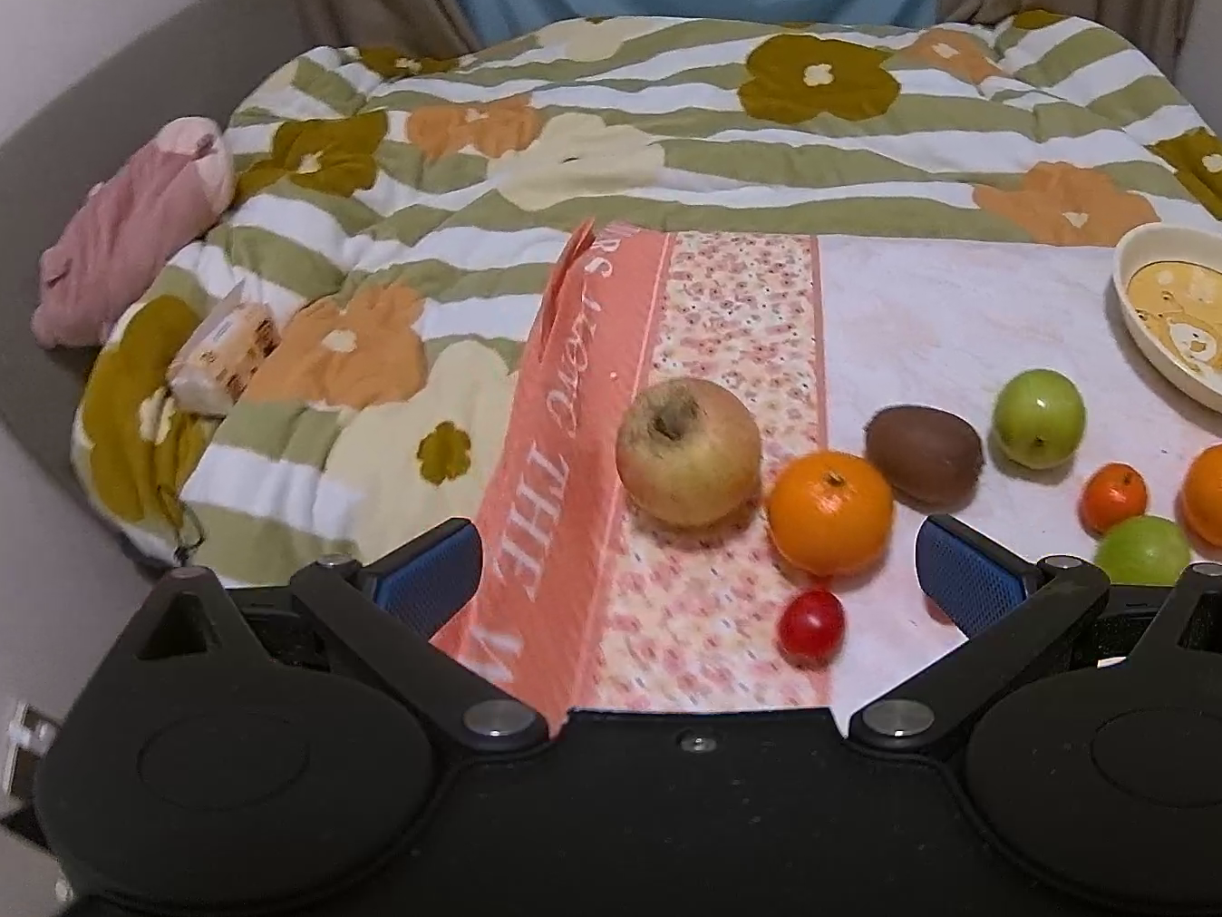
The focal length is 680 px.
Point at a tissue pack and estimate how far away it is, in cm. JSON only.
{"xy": [222, 357], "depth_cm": 62.9}
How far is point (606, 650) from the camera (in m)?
0.302
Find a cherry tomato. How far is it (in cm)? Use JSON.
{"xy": [809, 627], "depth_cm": 28.1}
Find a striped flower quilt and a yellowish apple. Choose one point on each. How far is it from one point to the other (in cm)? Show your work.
Striped flower quilt: pixel (711, 139), depth ≈ 95.7 cm
Yellowish apple: pixel (686, 453), depth ≈ 31.1 cm
Offset across the image ≈ 37.8 cm
Depth offset = 95.7 - 31.1 = 64.6 cm
Distance = √(offset across the image² + depth offset²) = √(37.8² + 64.6²) = 74.8 cm
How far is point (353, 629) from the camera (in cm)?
7.6
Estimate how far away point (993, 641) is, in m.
0.075
